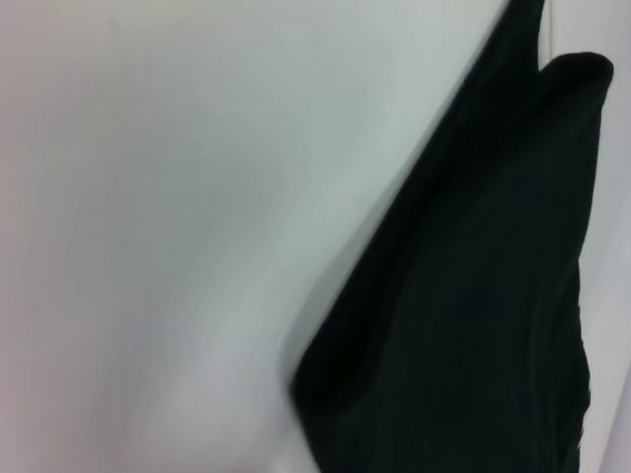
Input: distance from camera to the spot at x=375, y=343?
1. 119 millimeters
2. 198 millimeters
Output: 2
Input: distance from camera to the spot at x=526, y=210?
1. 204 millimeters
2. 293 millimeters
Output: 2
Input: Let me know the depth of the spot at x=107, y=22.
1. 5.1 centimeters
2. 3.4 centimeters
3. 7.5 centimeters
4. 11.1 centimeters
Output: 4
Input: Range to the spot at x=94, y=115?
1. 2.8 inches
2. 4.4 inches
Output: 2
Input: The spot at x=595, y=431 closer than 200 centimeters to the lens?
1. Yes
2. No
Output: 1
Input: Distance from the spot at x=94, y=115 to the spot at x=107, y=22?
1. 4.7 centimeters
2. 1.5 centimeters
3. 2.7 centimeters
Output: 2
